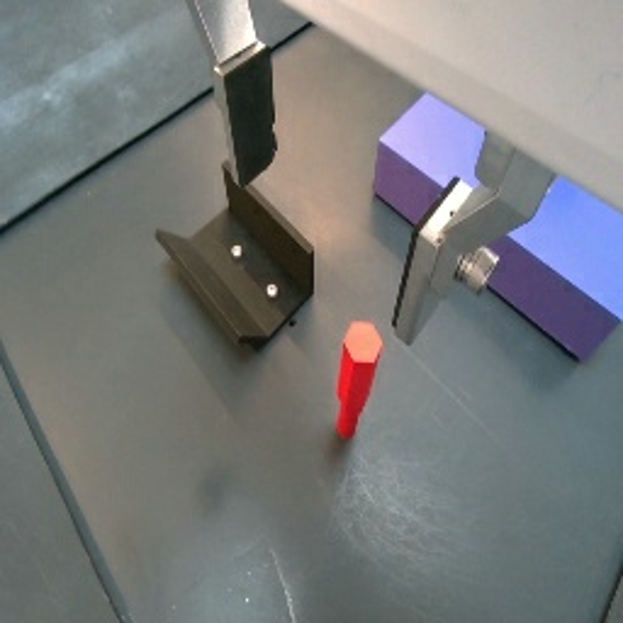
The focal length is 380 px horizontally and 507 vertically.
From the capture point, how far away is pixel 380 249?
0.381m

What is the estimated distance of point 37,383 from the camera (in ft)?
1.051

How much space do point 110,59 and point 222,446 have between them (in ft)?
1.197

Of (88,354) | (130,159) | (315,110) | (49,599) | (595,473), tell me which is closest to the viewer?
(49,599)

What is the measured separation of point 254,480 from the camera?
28.6 cm

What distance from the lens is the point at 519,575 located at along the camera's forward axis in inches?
10.16

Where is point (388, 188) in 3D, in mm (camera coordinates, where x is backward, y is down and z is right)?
(-393, -95, 87)

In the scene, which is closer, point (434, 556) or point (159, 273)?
point (434, 556)

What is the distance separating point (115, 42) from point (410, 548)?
1.625ft

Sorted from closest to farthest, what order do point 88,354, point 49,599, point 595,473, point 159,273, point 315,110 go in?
point 49,599 → point 595,473 → point 88,354 → point 159,273 → point 315,110

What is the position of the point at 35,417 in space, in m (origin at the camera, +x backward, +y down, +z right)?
(-0.308, 0.065, -0.221)

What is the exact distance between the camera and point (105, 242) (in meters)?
0.387

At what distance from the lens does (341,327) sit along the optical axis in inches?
13.51

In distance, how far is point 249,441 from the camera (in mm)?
299

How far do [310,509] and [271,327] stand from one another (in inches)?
4.69

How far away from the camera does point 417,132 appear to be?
1.228 ft

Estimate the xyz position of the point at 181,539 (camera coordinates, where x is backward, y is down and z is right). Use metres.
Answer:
(-0.269, 0.122, -0.088)

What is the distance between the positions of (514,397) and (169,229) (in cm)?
34.6

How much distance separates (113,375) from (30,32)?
301 mm

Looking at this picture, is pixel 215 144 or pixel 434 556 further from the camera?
pixel 215 144

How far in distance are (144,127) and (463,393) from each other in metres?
0.415

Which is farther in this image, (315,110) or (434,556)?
(315,110)

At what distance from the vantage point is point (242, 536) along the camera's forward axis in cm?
27.0
